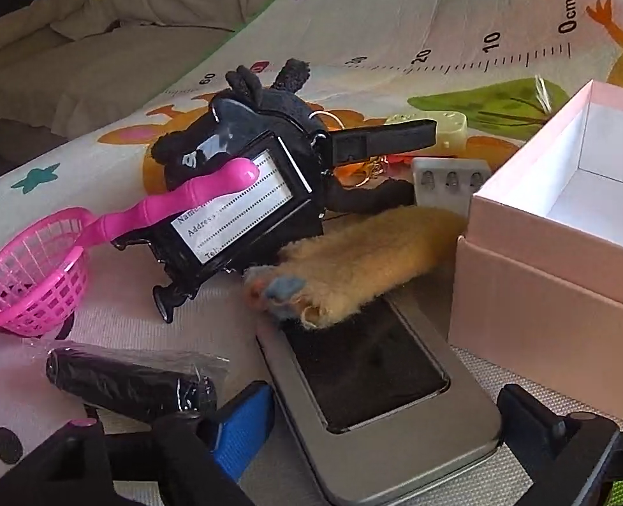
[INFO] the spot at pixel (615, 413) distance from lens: 14 cm.
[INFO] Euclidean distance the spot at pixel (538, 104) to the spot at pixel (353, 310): 35 cm.
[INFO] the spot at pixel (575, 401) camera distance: 15 cm.
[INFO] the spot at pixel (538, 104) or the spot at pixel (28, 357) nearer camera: The spot at pixel (28, 357).
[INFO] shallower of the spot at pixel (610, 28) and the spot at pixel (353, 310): The spot at pixel (353, 310).
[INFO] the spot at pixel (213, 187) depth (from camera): 18 cm.
